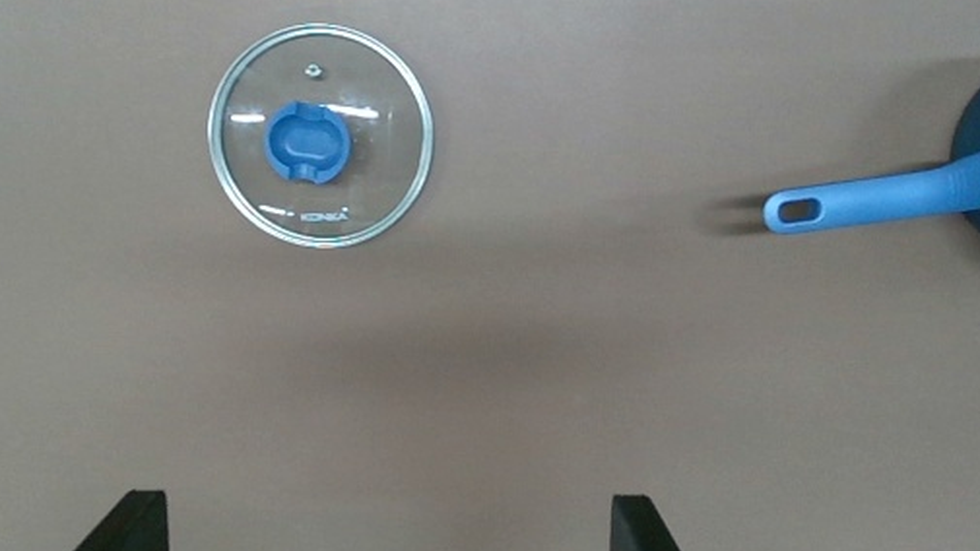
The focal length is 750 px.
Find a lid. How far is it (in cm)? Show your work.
Pixel: (325, 134)
Edges: (241, 55), (400, 214)
Size in pixels = √((400 - 241)² + (214 - 55)²) = 225 px
Actual size ≈ 17.1 cm
Distance = focal length · actual size / size in pixels = 750 · 17.1 / 225 = 57.0 cm
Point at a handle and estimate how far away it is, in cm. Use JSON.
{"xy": [870, 198], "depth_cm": 49.9}
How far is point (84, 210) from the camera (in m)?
0.601
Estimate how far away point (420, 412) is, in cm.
62.2
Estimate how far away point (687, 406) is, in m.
0.611
